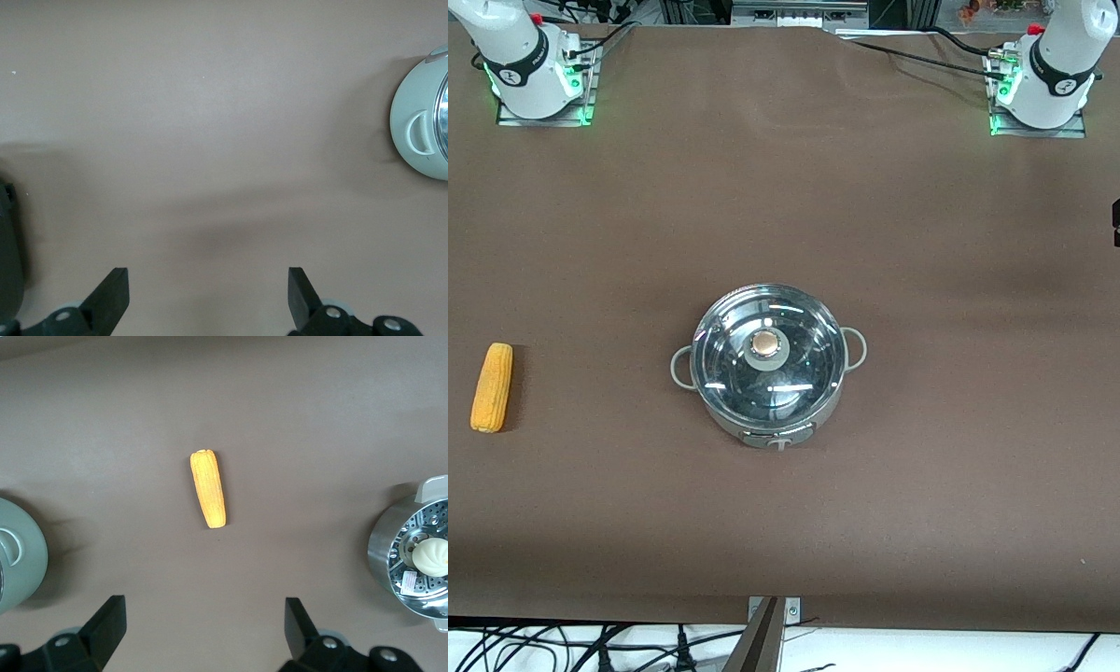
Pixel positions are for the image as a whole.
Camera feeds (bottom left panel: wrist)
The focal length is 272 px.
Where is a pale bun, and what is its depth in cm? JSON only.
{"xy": [429, 557], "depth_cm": 53.6}
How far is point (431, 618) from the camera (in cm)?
54.4
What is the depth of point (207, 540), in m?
0.58
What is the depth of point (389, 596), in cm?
59.4
